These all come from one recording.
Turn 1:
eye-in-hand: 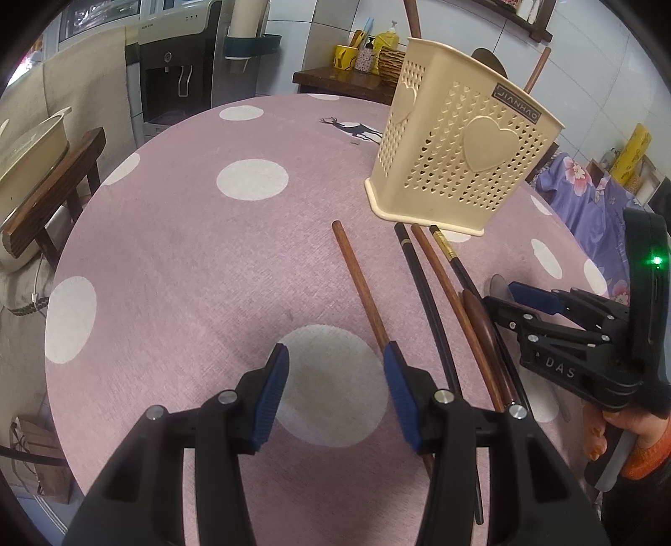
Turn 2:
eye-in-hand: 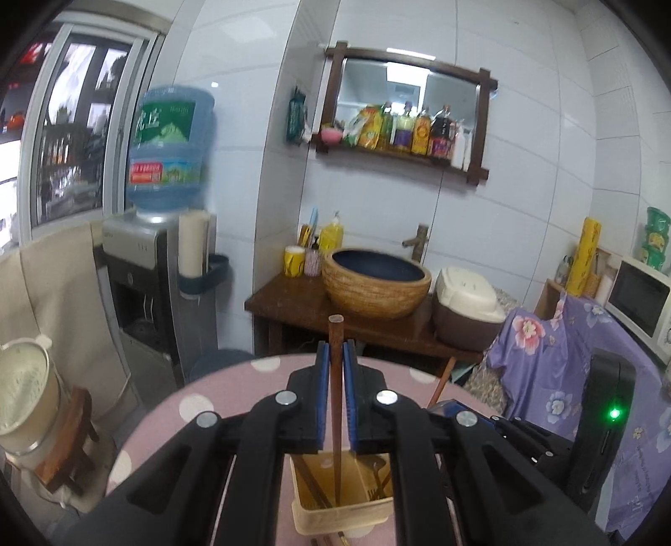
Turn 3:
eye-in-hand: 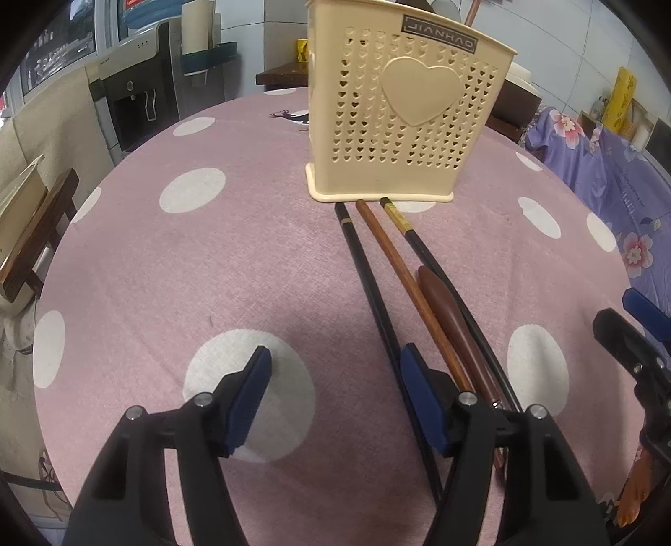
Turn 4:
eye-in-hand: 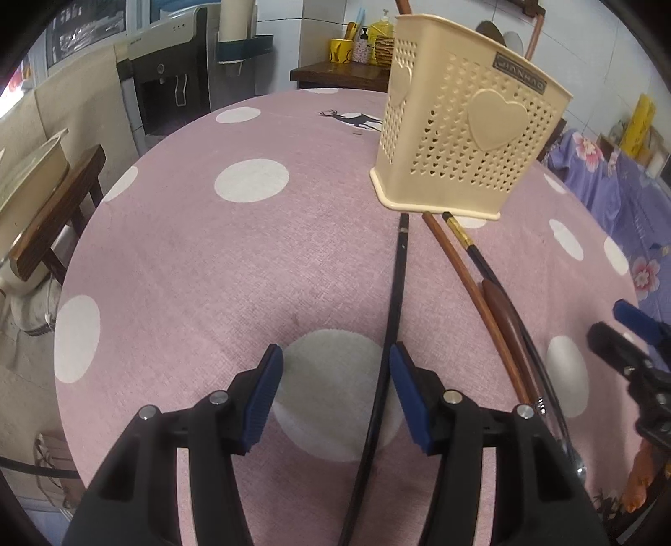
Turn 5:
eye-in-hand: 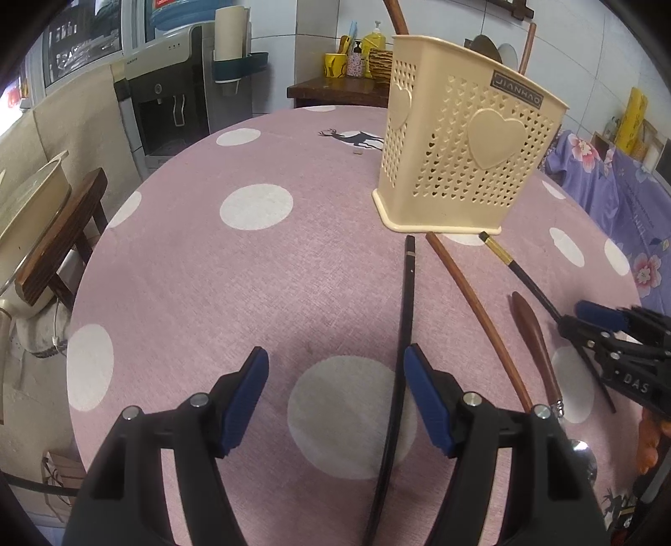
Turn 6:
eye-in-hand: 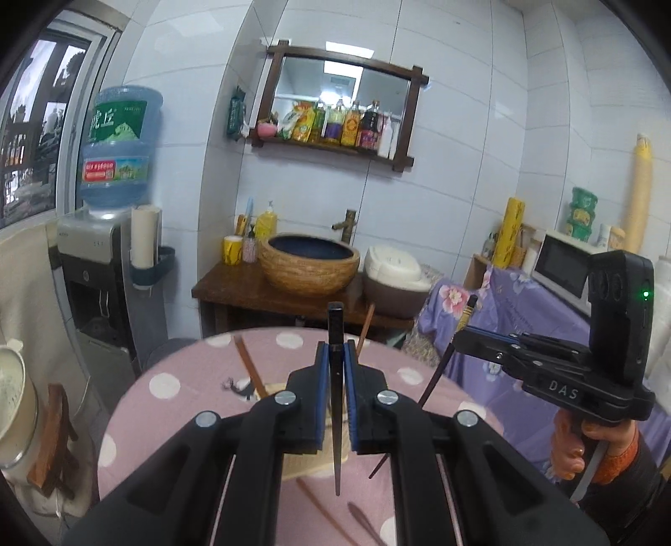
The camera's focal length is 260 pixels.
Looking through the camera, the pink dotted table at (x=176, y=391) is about 394 millimeters away.
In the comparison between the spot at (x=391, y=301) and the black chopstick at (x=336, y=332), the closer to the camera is the black chopstick at (x=336, y=332).
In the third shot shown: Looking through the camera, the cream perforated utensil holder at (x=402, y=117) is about 140 millimeters away.
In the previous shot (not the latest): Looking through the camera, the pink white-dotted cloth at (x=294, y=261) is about 180 millimeters away.
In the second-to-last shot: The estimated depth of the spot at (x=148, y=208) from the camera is 213 millimeters.
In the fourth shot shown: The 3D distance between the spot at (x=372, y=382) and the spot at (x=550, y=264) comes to 222 millimeters.
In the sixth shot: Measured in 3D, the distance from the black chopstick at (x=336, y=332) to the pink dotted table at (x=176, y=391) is 456 millimeters.
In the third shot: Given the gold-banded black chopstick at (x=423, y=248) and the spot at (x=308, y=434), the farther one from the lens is the gold-banded black chopstick at (x=423, y=248).
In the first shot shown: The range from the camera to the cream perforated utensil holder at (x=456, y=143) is 153 millimeters.
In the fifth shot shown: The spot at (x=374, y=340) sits 148 millimeters from the camera.
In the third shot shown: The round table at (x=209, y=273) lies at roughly 150 millimeters from the camera.
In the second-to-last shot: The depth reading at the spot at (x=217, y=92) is 516 millimeters.
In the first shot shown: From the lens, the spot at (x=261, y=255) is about 169 millimeters away.
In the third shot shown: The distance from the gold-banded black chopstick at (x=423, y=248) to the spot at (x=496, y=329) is 75 millimeters.
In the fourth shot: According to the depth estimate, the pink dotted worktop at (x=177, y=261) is 152 millimeters from the camera.
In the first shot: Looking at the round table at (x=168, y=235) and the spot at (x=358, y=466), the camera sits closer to the spot at (x=358, y=466).
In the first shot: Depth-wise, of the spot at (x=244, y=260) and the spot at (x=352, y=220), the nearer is the spot at (x=244, y=260).
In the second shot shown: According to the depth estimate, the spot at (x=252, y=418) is 68 millimeters from the camera.
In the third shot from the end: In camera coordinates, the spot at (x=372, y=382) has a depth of 123 millimeters.
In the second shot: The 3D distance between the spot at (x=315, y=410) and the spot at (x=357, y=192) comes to 1077 millimeters.
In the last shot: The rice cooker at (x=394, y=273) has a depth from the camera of 784 millimeters.
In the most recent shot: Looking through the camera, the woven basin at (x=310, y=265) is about 811 millimeters away.
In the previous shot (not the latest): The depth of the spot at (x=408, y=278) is 176 millimeters.
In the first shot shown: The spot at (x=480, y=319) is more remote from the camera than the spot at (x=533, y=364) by 55 millimeters.
